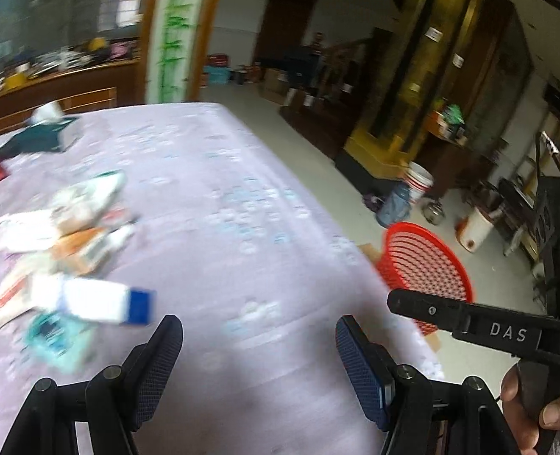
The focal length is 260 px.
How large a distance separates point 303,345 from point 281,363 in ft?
0.11

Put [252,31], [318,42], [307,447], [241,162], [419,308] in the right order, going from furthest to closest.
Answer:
[252,31] → [318,42] → [241,162] → [307,447] → [419,308]

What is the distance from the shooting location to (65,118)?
1.272 ft

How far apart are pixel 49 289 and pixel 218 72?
14.469 ft

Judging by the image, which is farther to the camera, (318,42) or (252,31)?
(252,31)

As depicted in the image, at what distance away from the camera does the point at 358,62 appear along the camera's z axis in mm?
2877

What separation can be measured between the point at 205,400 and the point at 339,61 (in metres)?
3.61

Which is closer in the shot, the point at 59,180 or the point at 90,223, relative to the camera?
the point at 90,223

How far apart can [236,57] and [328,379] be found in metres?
4.97

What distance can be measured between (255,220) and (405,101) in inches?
73.32

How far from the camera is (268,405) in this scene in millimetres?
196

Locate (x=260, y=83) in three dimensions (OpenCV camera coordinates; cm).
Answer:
(-29.0, -249.5, 402.0)

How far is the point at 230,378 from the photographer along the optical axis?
20.8cm

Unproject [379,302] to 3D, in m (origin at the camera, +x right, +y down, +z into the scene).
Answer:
(0.133, 0.097, 0.316)

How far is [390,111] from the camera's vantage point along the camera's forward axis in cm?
177.3

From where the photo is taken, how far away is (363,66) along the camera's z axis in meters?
2.85

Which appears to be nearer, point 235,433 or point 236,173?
point 235,433

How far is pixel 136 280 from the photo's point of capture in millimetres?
252

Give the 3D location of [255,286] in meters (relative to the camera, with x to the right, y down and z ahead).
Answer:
(-0.027, 0.068, 0.292)

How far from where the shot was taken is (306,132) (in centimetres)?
279.4

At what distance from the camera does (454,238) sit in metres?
2.20

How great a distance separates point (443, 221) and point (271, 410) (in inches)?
110.78

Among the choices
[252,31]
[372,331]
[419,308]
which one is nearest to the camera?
[419,308]
